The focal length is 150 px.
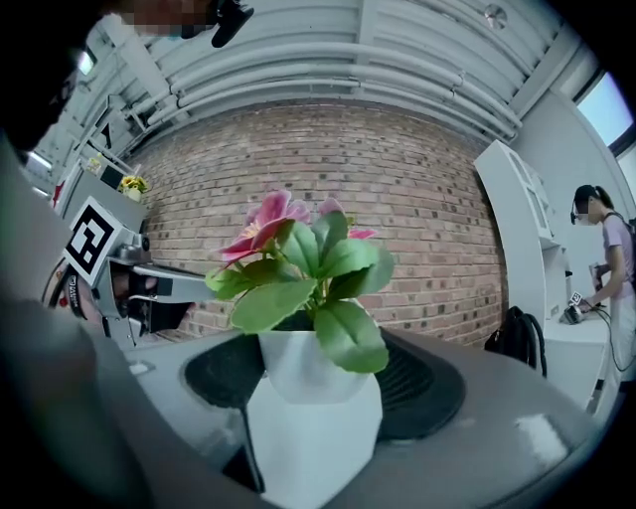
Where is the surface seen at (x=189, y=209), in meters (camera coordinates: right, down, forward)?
(-0.729, -0.257, 0.679)

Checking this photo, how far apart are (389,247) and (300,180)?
0.520 metres

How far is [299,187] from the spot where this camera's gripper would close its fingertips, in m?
0.693

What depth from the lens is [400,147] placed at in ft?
2.455

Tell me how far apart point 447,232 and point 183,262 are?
136.4 centimetres

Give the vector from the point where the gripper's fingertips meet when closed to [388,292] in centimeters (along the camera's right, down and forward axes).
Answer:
(29.5, 10.4, 47.1)

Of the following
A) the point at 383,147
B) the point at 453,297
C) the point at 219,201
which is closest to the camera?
the point at 453,297

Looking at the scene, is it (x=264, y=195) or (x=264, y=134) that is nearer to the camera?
(x=264, y=195)

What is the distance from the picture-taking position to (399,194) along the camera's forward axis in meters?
0.673

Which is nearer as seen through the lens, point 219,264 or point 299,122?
point 219,264

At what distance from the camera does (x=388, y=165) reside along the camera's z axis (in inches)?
28.05

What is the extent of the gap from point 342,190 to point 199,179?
2.810ft

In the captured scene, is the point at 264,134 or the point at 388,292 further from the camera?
the point at 264,134

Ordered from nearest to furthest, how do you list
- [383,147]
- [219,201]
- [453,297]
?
[453,297] → [219,201] → [383,147]

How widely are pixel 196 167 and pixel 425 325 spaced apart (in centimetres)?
156.7

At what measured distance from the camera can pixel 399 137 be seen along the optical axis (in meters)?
0.772

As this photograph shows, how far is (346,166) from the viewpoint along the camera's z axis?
708mm

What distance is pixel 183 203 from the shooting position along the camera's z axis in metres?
0.690

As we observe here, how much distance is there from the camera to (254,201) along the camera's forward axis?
26.47 inches

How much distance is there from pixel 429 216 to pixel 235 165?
1.095 meters

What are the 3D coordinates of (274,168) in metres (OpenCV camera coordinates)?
(-0.228, -0.454, 0.712)

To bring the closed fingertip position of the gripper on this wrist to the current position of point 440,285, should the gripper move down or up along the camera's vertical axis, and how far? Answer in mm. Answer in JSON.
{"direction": "down", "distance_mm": 92}

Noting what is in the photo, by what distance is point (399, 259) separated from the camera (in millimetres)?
605

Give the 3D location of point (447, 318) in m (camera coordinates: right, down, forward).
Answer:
(0.609, 0.301, 0.546)

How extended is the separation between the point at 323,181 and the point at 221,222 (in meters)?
0.539

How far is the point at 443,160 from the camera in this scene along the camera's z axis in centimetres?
73.9

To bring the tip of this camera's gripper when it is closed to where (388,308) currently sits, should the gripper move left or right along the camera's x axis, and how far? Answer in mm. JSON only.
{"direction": "right", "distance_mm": 293}
